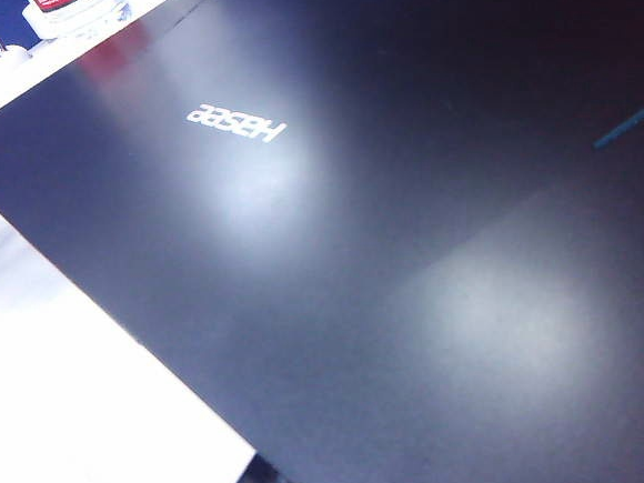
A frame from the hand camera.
(1) What depth would a depth sensor at the camera report for the spot at (x=351, y=134)? A rough figure will do. Say it as you would aloud.
Solution: six inches
(2) What depth would a depth sensor at the camera report for the spot at (x=496, y=91)? A rough figure will do. Say it as you would aloud.
Solution: six inches
(3) What depth would a depth sensor at the camera report for the spot at (x=333, y=173)? A rough figure will do. Say it as you would aloud.
Solution: six inches
(4) What depth would a depth sensor at the camera report for the spot at (x=602, y=401)? A rough figure will do. Say it as you would aloud.
Solution: three inches
(5) What depth would a depth sensor at the camera report for the spot at (x=599, y=315)? A rough figure will do. Say it as you would aloud.
Solution: four inches
(6) What depth would a depth sensor at the camera report for the spot at (x=440, y=174)? A rough figure will do. Say it as you would aloud.
Solution: five inches
(7) does the spot at (x=320, y=180) exceed 3 inches in distance from the camera
Solution: yes
